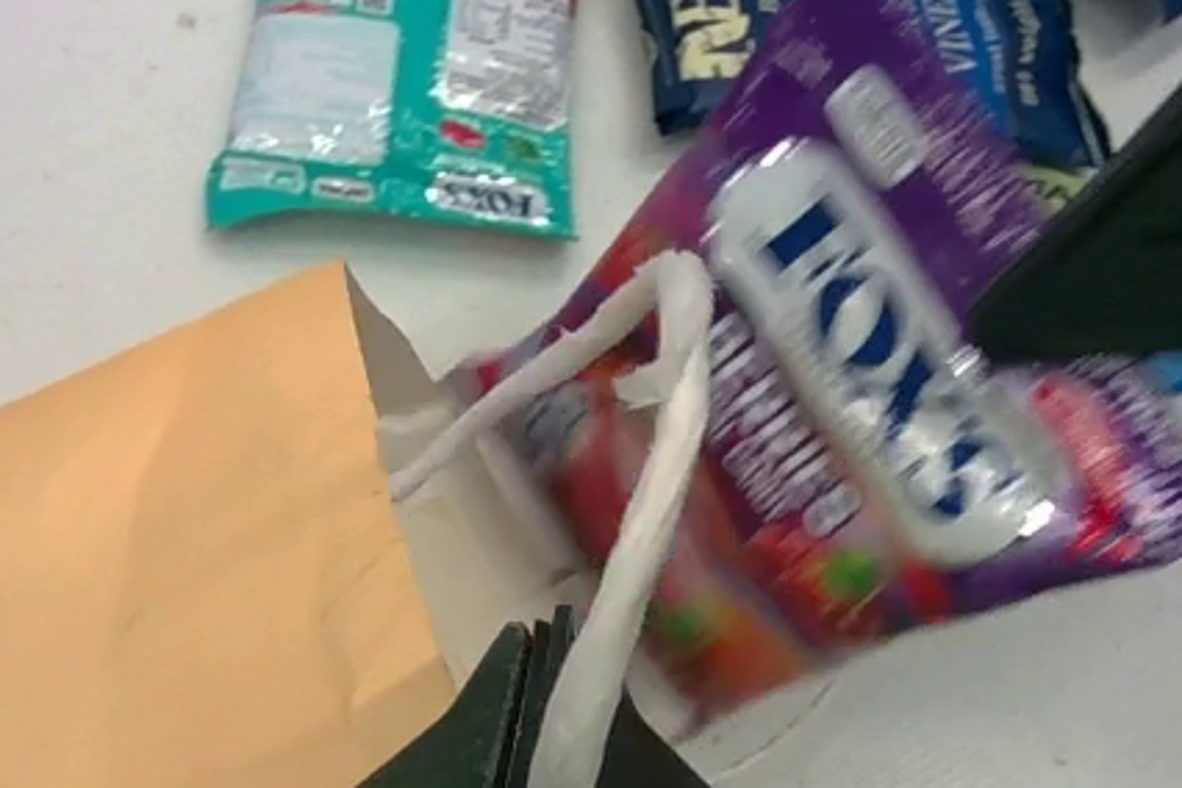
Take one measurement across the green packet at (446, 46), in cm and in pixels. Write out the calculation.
Real span ≈ 11.9 cm
Edge pixels: (253, 36), (566, 53)
Span in pixels = √((566 - 253)² + (53 - 36)²) = 313 px
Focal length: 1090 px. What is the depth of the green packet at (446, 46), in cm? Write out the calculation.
Depth = focal length × real span / span in pixels = 1090 × 11.9 / 313 = 41.4 cm
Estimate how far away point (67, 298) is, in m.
0.388
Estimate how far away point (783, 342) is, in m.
0.229
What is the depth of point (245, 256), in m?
0.402
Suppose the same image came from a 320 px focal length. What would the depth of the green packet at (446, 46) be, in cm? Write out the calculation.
Depth = focal length × real span / span in pixels = 320 × 11.9 / 313 = 12.2 cm
